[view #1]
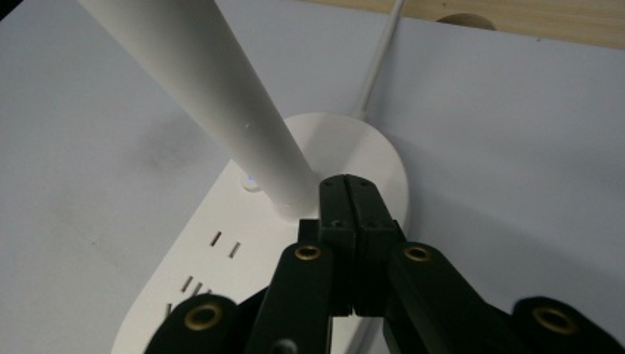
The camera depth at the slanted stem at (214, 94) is 7.8 centimetres.
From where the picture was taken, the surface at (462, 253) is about 15.0 centimetres away.
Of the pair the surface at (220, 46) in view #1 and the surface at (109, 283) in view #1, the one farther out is the surface at (109, 283) in view #1.
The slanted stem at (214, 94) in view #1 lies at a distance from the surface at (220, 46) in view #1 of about 1.2 centimetres.
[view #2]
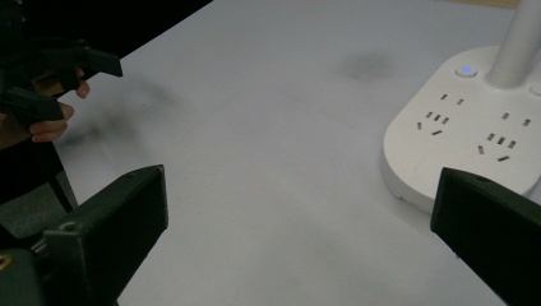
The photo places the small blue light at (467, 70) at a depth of 23.6 centimetres.
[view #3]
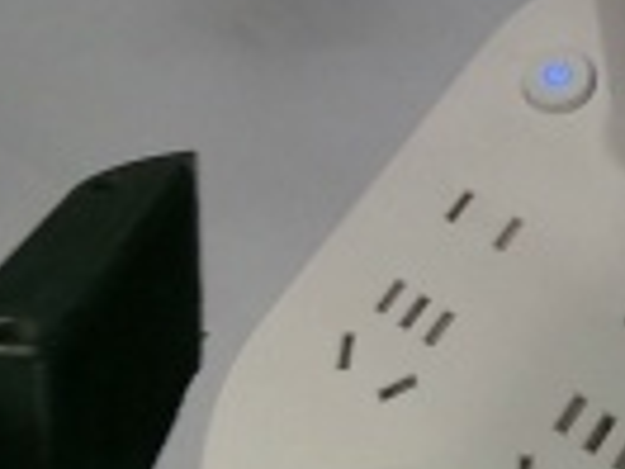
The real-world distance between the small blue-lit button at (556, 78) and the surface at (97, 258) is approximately 15.7 centimetres.
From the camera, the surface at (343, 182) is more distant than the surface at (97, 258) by 18.0 centimetres.
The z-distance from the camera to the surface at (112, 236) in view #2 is 6.4 centimetres.
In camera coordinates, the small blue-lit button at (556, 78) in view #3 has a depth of 21.8 centimetres.
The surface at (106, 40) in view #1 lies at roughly 33.0 centimetres from the camera.
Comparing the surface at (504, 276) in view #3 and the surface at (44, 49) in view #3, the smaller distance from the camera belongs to the surface at (504, 276) in view #3.
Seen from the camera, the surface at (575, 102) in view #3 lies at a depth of 21.5 centimetres.
